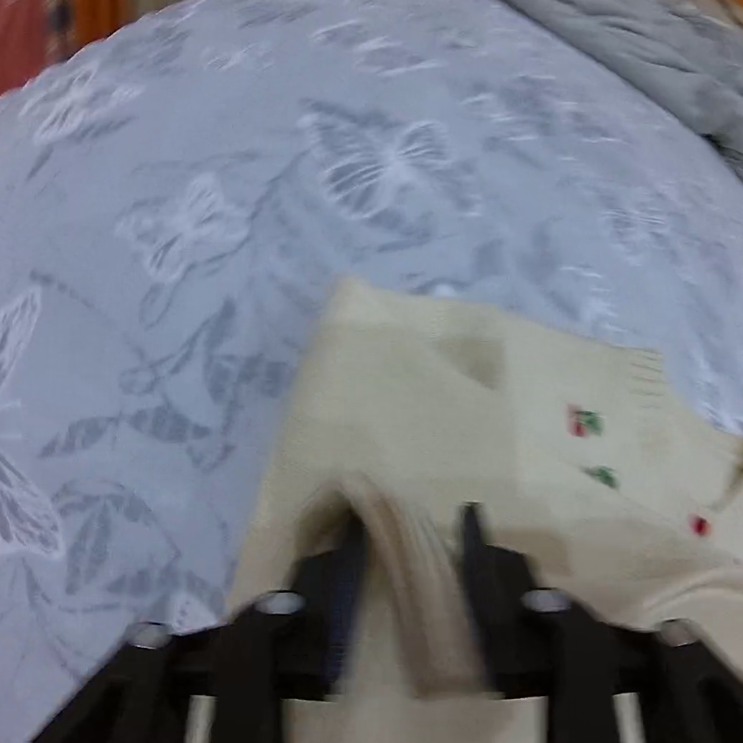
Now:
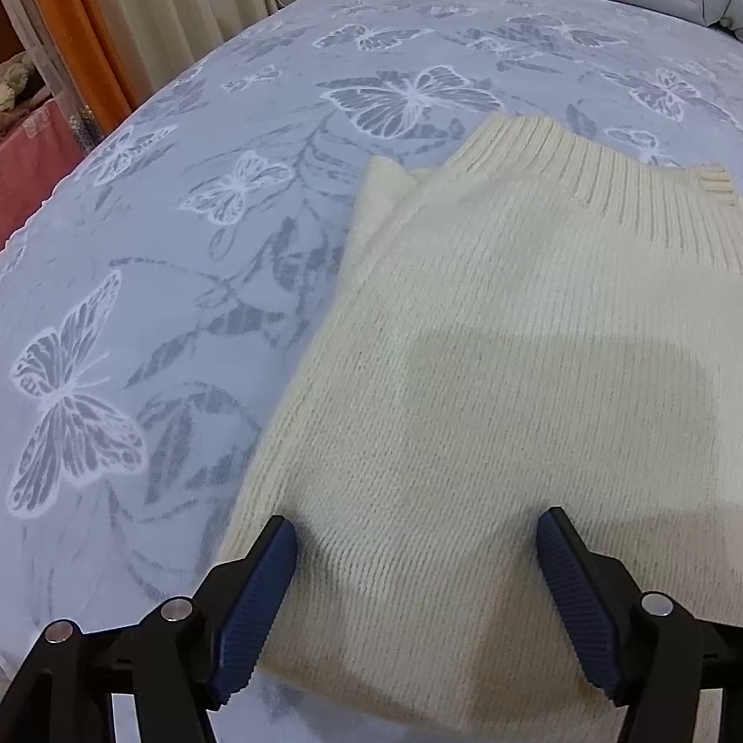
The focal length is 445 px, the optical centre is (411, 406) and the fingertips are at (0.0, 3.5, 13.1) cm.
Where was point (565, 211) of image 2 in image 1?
[506, 391]
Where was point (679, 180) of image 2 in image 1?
[613, 369]
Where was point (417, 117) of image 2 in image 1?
[390, 196]
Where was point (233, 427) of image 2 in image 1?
[152, 541]
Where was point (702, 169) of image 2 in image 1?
[638, 357]
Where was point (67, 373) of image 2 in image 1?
out of view
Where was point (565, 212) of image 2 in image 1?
[506, 392]
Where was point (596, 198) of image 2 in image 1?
[536, 381]
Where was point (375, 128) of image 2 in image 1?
[344, 195]
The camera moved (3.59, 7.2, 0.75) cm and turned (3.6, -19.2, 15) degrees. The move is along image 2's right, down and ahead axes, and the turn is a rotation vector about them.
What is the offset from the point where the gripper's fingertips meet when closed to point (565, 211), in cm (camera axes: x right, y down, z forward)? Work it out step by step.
In image 1: (506, 391)
Lens distortion: too large to triangulate
Estimated depth ≈ 15.8 cm
Right of the camera ≈ 6.2 cm
Down from the camera ≈ -7.8 cm
Offset = (right, down, depth) − fingertips = (6.2, -7.8, 15.8) − (0.0, 3.5, 13.1) = (6.2, -11.3, 2.7) cm
Between the fingers? no
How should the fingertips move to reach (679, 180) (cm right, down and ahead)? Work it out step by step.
In image 1: (613, 369)
Lens distortion: too large to triangulate
Estimated depth ≈ 18.5 cm
Right of the camera ≈ 14.5 cm
Down from the camera ≈ -12.2 cm
Offset = (right, down, depth) − fingertips = (14.5, -12.2, 18.5) − (0.0, 3.5, 13.1) = (14.5, -15.7, 5.4) cm
Between the fingers? no
